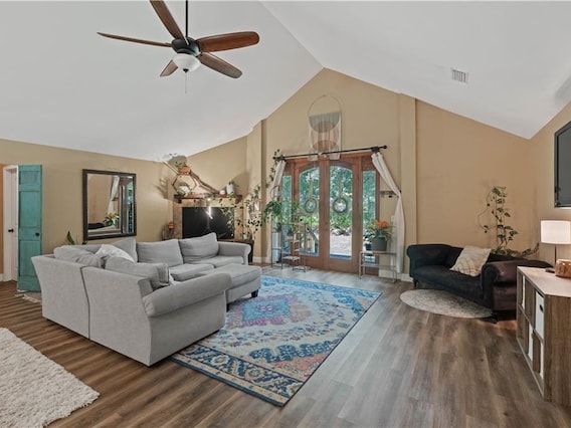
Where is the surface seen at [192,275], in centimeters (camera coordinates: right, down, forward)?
(-128, 85, 397)

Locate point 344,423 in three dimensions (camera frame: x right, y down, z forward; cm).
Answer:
(37, 131, 183)

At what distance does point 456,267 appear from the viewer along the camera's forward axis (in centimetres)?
415

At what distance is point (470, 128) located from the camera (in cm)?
481

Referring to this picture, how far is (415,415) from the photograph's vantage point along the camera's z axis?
191cm

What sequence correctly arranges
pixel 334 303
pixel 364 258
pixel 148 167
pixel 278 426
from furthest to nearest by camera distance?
pixel 148 167 > pixel 364 258 > pixel 334 303 > pixel 278 426

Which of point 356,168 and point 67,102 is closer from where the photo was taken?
point 67,102

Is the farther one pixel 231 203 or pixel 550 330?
pixel 231 203

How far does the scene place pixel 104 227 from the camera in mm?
6108

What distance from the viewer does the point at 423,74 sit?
12.1 ft

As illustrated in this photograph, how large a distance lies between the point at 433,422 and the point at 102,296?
281 cm

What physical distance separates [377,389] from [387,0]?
3077 mm

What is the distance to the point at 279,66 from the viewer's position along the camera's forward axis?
541cm

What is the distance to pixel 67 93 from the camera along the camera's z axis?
4.11 metres

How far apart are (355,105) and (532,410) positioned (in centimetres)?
524

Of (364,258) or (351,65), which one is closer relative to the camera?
(351,65)

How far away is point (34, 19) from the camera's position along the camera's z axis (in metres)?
3.03

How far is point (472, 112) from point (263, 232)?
15.2ft

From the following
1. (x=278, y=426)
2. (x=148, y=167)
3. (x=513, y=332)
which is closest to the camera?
(x=278, y=426)

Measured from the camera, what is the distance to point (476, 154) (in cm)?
479

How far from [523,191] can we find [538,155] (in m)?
0.70

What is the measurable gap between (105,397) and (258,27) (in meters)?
4.71

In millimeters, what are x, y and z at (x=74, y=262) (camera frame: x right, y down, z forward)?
(-2208, 510, 3017)
